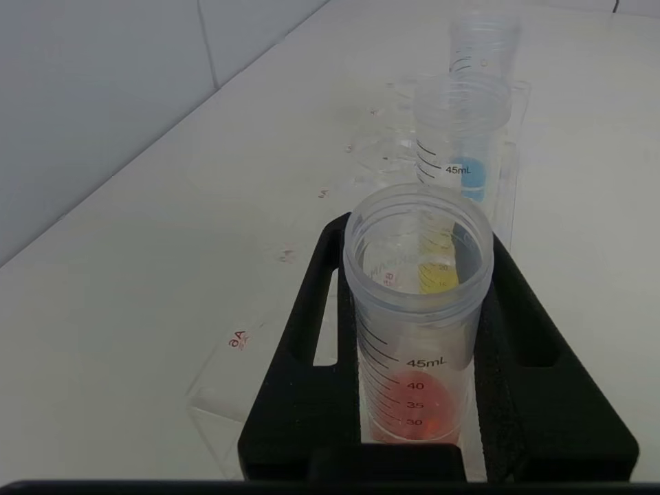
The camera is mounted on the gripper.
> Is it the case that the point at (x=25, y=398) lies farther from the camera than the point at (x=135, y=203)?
Nope.
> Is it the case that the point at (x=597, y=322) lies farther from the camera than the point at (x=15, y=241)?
Nope.
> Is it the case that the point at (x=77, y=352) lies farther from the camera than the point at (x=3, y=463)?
Yep.
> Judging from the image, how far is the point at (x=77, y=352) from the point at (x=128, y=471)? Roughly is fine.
7 centimetres.
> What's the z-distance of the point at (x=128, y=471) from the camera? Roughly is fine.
18 centimetres.
